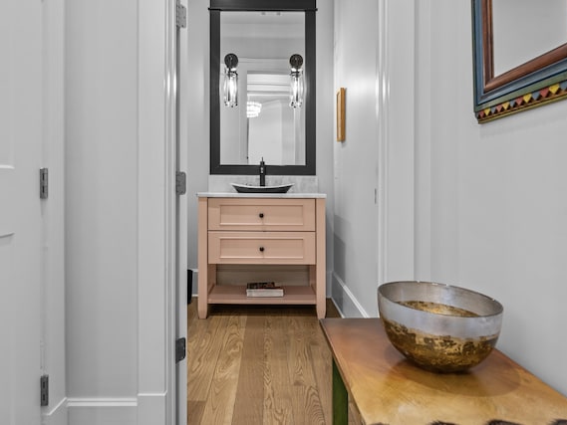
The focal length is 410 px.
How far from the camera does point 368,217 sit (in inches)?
88.2

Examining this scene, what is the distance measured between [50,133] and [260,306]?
2.14 metres

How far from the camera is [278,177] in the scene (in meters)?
3.33

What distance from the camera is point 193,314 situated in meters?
2.92

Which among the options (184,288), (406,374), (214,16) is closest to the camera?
(406,374)

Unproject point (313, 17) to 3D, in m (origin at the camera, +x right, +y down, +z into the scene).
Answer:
(0.24, -1.58, 3.30)

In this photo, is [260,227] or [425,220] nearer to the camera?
[425,220]

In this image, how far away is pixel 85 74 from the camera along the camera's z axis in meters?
1.37

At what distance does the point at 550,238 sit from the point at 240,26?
3.10 metres

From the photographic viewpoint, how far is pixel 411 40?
1374 mm

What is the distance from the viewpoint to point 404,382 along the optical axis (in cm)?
74

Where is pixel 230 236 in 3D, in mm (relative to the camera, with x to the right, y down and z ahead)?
(-357, 162, 2751)

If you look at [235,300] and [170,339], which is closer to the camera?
[170,339]

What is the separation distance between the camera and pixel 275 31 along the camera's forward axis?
3.31 m

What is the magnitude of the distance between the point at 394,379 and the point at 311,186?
265 centimetres

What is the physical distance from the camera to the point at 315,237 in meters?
2.76

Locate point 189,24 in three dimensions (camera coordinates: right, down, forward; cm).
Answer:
(-75, -151, 326)

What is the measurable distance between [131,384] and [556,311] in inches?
50.8

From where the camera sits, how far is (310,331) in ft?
8.37

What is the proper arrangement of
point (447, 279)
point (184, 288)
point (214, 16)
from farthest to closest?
point (214, 16), point (184, 288), point (447, 279)

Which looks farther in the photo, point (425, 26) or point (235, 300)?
point (235, 300)

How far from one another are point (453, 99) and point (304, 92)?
2.26 meters

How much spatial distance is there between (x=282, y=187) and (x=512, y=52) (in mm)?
2188
